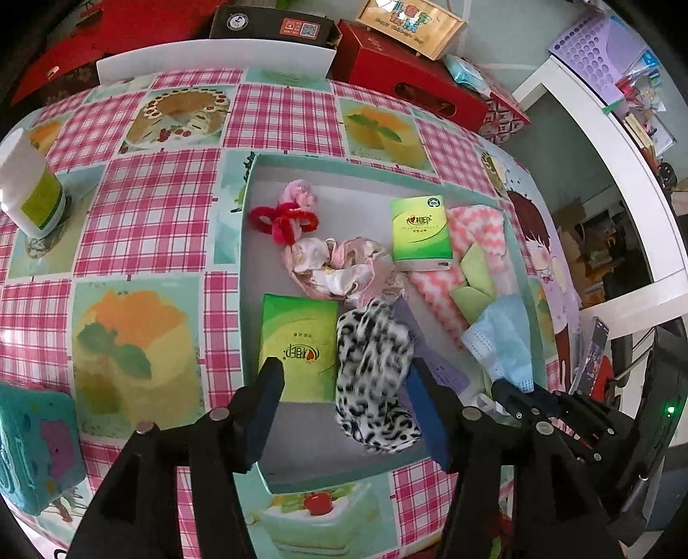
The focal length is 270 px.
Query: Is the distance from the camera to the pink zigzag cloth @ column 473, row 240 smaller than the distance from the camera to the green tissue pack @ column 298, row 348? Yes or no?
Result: No
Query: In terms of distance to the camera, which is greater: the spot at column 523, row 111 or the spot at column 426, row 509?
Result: The spot at column 523, row 111
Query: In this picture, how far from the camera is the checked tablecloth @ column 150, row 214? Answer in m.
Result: 0.160m
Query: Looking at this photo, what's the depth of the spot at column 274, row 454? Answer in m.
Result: 0.145m
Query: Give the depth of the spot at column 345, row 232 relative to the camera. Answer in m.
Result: 0.211m
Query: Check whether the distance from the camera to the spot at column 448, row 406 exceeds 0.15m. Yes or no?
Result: No
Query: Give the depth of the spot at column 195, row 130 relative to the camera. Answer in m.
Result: 0.191m
